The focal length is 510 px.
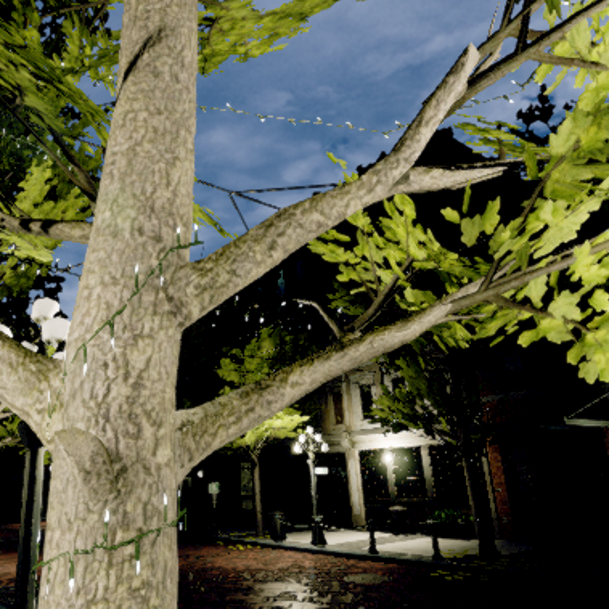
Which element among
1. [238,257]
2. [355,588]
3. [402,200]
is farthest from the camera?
[355,588]

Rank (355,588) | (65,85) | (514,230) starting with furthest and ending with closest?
(355,588) > (65,85) > (514,230)

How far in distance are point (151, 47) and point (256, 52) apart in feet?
10.8

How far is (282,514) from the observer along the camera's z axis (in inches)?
701

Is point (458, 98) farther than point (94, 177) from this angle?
No

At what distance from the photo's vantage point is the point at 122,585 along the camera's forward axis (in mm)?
1020

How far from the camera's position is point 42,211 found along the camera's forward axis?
6.06m

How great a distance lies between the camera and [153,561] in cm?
108

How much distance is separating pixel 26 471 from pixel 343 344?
10.9 feet

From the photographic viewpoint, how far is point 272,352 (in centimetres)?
1935

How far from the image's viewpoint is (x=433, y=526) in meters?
13.2

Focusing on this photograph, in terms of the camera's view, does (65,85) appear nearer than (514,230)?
No

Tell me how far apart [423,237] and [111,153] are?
2.06 m

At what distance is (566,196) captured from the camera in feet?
5.90

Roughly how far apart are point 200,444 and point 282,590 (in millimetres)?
10745

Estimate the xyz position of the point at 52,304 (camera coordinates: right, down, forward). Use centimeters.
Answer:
(-222, 0, 424)

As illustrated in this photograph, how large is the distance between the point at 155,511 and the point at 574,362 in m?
1.59

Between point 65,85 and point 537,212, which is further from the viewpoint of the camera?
point 65,85

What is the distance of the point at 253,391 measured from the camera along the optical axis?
61.1 inches

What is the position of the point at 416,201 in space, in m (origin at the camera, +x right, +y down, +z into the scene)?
(2.98, -2.81, 14.85)

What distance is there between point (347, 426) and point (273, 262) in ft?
66.9

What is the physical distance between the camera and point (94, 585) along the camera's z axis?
1.01 metres

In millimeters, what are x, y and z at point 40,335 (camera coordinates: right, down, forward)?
(-2303, 268, 4196)
